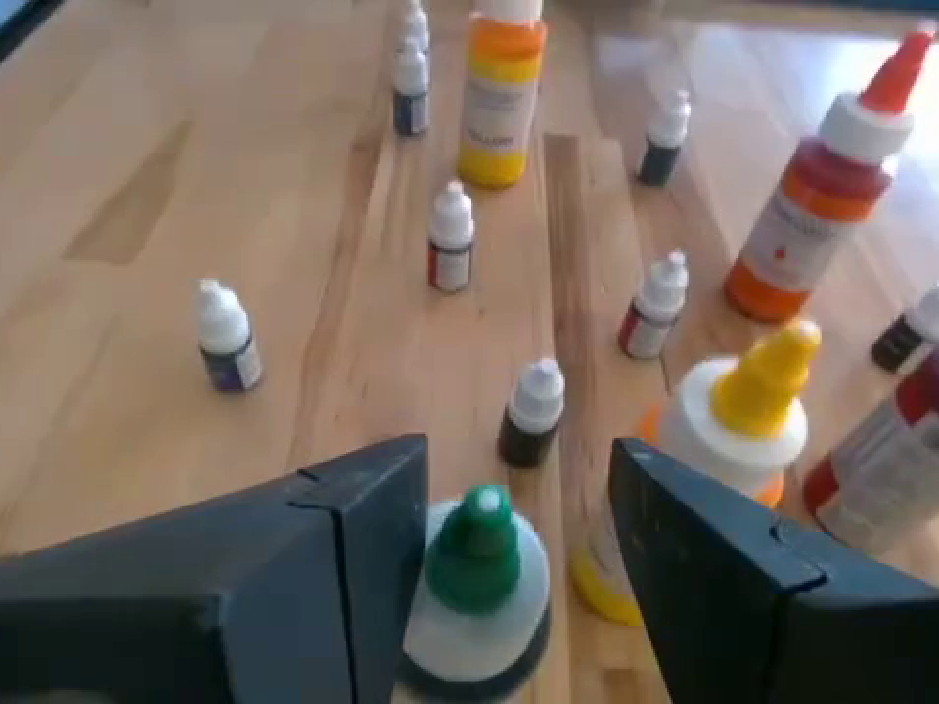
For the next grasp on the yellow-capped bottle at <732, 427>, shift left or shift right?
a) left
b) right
b
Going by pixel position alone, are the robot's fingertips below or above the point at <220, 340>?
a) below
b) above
a
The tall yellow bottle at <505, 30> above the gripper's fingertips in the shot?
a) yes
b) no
a
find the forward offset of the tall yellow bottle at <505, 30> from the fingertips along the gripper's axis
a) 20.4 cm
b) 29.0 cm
a
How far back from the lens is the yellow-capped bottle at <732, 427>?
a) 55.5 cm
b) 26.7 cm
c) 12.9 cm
c
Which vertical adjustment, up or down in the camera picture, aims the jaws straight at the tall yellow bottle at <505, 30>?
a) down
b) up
b
